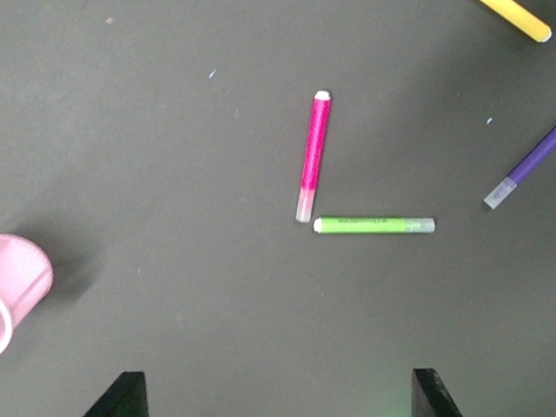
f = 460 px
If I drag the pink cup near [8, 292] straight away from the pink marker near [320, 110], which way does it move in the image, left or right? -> left
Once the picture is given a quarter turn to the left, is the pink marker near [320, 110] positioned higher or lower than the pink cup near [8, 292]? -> higher
